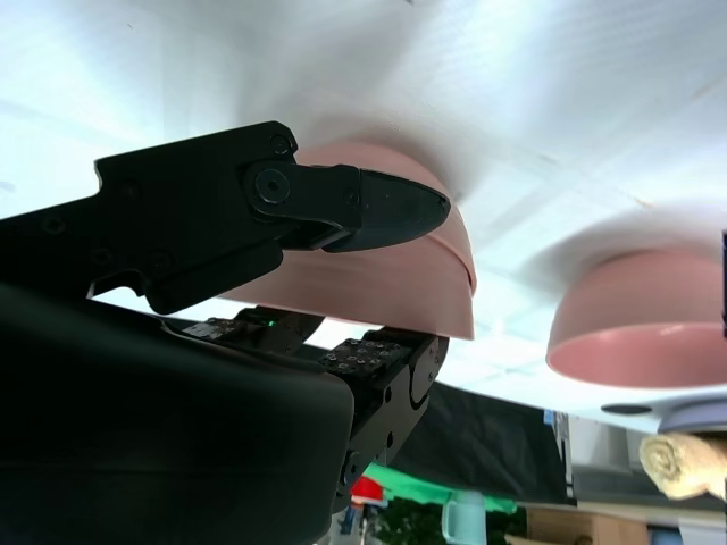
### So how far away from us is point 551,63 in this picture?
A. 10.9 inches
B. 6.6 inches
B

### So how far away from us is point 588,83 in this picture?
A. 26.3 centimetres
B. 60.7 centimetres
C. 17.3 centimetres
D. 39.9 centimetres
C

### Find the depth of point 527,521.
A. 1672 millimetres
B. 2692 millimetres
A

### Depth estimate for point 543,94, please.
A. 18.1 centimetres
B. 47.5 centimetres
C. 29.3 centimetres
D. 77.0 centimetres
A

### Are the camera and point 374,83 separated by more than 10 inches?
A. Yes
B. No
B

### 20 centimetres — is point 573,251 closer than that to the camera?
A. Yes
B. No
B

